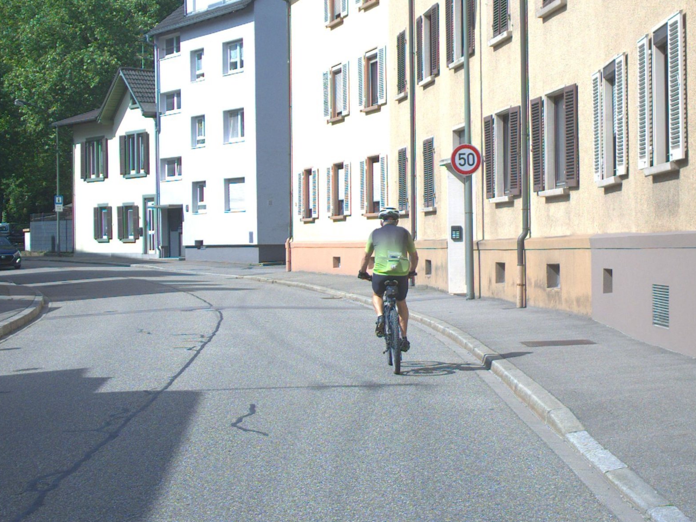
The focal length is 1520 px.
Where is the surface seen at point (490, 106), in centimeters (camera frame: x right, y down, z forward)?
(274, -297, 2945)

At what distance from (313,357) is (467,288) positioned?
44.2 ft

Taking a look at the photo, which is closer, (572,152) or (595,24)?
(595,24)

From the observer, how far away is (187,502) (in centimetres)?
865

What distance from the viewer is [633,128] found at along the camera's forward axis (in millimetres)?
19409

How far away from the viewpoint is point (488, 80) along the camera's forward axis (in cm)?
2939

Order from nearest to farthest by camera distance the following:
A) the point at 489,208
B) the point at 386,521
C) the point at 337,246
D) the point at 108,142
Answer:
the point at 386,521 < the point at 489,208 < the point at 337,246 < the point at 108,142

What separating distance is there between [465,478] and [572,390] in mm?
4104

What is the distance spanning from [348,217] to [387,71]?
5.30 metres

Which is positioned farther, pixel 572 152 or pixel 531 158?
pixel 531 158

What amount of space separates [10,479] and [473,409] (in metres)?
5.04

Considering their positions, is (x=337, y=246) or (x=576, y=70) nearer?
(x=576, y=70)

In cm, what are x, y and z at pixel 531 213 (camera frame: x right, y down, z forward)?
(317, -82, 2639)

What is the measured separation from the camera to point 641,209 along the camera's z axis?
19204 millimetres

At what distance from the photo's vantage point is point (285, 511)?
8479mm

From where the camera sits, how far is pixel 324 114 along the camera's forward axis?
156 feet

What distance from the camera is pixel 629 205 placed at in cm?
2012

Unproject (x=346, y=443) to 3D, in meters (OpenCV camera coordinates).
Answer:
(-0.01, 1.32, 11.06)

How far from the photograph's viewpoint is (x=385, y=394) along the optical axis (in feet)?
47.9

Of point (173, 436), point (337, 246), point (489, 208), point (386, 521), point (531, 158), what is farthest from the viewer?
point (337, 246)

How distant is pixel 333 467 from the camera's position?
9972 millimetres

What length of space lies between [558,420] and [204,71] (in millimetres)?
55119

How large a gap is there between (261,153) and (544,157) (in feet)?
121
